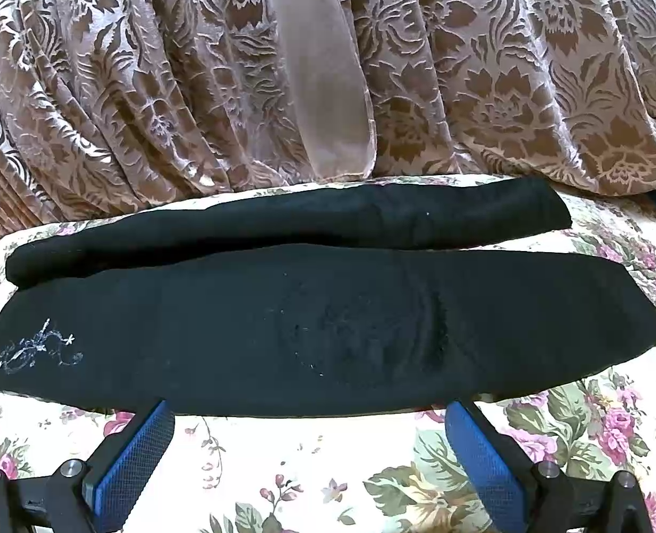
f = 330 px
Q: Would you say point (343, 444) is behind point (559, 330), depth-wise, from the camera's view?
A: no
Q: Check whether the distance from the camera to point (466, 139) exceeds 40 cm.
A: yes
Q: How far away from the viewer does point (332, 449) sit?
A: approximately 17.3 cm
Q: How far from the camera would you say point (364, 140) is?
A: approximately 47.3 cm
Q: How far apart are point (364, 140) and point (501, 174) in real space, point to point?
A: approximately 29.3 cm
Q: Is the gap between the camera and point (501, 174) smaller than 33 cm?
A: no
